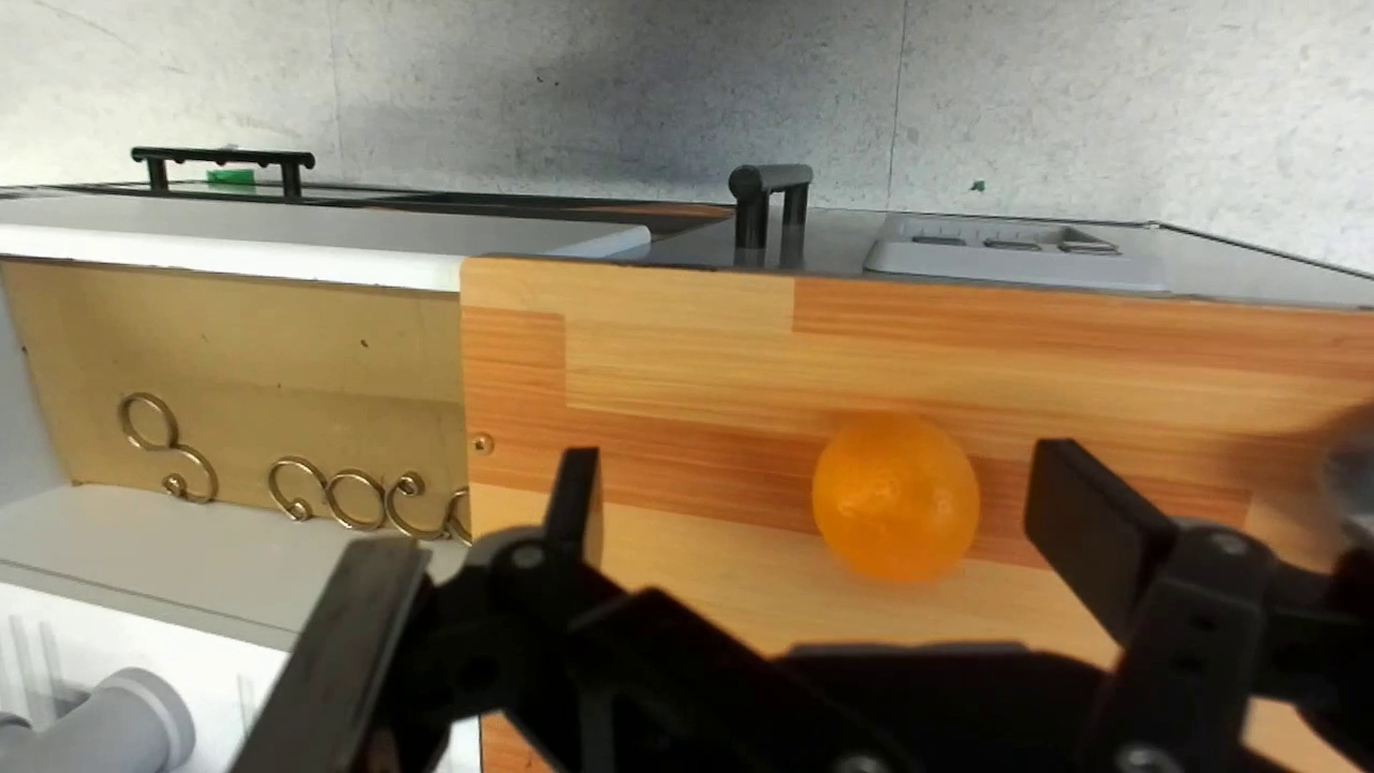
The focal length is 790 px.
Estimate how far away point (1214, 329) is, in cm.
19.3
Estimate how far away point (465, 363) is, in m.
0.257
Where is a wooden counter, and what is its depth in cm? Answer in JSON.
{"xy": [687, 360], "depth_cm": 23.4}
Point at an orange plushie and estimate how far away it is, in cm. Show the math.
Pixel: (896, 498)
Opposite edges: (810, 498), (980, 498)
Size in the image = 980 - 810 = 170 px
Physical size ~ 4.6 cm
Distance from the camera = focal length * physical size / size in the image = 790 * 4.6 / 170 = 21.4 cm
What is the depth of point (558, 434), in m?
0.254
